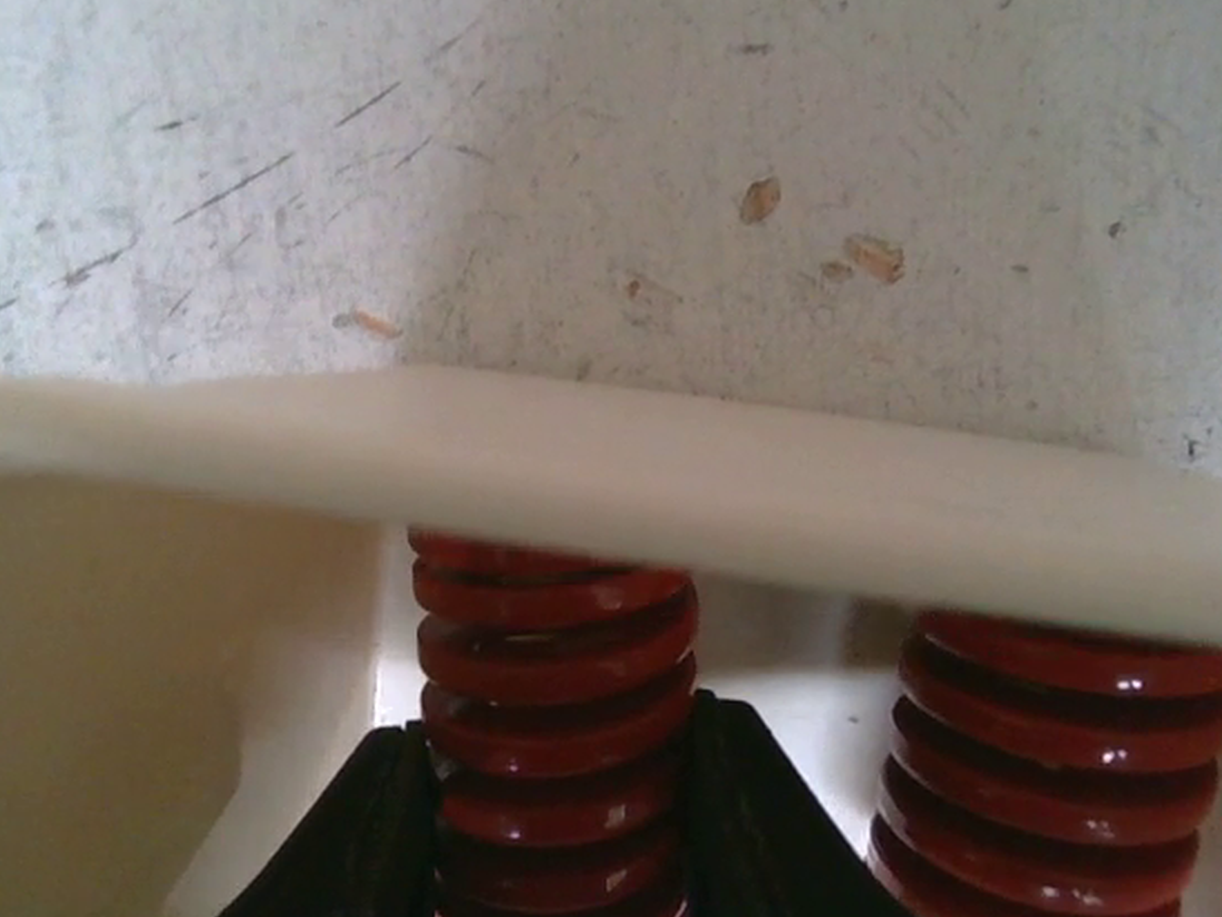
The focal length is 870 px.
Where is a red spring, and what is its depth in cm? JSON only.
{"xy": [554, 672], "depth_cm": 8.3}
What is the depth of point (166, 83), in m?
0.102
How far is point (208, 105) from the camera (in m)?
0.102
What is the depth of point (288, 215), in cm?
10.4
